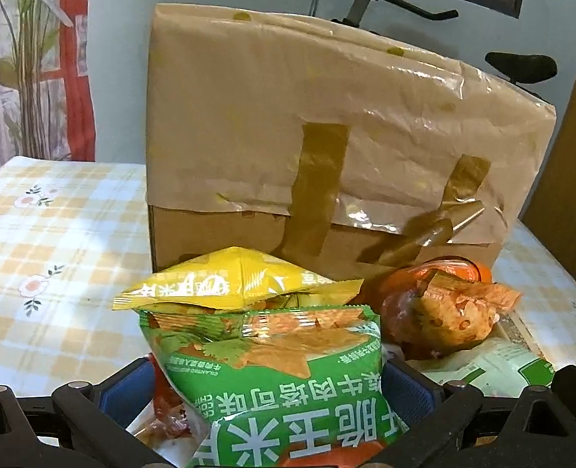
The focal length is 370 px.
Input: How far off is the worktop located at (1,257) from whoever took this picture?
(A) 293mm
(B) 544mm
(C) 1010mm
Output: A
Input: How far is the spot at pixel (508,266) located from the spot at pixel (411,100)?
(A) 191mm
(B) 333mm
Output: B
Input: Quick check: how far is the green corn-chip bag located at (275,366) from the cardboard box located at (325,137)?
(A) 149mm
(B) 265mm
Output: A
